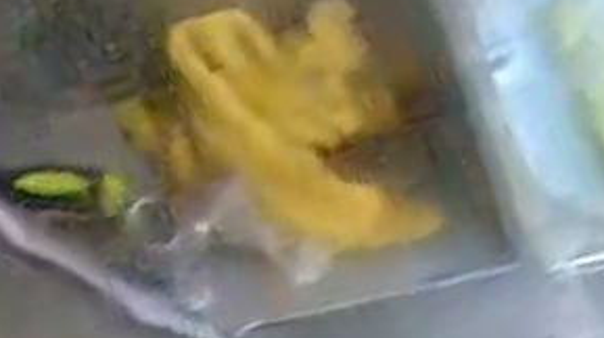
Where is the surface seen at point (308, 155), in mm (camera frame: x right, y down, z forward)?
(3, -6, 558)

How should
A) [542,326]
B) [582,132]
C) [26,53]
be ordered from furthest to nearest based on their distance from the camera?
[542,326] > [26,53] > [582,132]

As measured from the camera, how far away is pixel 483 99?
20.06 inches

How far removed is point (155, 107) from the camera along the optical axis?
584mm

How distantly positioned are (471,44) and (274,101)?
0.312ft

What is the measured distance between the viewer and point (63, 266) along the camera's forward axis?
0.537m

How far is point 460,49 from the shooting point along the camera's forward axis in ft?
1.692

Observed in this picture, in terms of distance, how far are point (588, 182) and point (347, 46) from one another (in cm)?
12.5

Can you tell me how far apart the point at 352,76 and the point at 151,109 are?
3.71 inches

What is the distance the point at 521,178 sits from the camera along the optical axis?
0.490 metres

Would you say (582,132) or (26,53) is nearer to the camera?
(582,132)

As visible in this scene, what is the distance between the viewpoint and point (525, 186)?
0.489 metres

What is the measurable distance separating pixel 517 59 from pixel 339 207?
0.333 feet

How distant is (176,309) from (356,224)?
89mm

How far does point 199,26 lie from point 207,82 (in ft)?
0.083

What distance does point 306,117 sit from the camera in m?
0.561

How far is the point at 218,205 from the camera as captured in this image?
55.3cm

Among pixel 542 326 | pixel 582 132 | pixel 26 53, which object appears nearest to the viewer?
pixel 582 132

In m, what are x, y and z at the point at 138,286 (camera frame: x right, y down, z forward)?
(-0.072, 0.052, 0.551)

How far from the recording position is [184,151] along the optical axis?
57.6 centimetres

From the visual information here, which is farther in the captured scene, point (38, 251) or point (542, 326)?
point (542, 326)

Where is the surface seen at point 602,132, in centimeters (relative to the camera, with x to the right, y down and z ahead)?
(12.4, -1.5, 51.3)
